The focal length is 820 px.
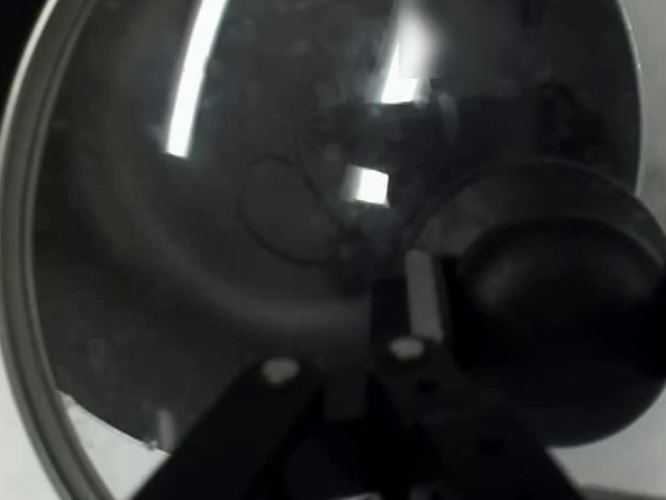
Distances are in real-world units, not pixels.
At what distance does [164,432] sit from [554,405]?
0.116 meters

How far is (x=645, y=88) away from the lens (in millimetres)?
372

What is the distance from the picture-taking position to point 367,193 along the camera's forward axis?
0.681 feet

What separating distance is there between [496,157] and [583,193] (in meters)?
0.047

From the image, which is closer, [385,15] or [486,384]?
[486,384]

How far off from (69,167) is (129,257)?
0.027 m

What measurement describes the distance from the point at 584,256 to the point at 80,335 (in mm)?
137

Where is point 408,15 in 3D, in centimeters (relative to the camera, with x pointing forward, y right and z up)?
(19.8, 1.8, 5.7)

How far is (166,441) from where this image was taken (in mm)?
227

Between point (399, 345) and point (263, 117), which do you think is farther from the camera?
point (263, 117)

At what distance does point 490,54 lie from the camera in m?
0.199

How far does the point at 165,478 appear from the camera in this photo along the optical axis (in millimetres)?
100

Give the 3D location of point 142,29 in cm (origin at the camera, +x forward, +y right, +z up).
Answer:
(20.5, -4.7, 5.4)

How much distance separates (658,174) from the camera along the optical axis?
1.256 feet

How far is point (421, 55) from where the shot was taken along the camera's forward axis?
7.87 inches

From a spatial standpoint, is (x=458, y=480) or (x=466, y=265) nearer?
(x=458, y=480)

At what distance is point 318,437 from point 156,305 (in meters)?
0.116

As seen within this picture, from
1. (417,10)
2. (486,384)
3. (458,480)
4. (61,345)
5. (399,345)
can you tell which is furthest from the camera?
(61,345)

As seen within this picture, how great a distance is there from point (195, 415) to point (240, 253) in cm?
4.6

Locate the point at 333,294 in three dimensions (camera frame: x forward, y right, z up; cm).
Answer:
(21.4, 0.0, -1.2)

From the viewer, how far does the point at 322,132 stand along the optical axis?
0.206 metres

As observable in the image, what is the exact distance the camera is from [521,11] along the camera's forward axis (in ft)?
0.646

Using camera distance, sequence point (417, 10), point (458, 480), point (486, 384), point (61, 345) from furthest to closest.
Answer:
point (61, 345)
point (417, 10)
point (486, 384)
point (458, 480)
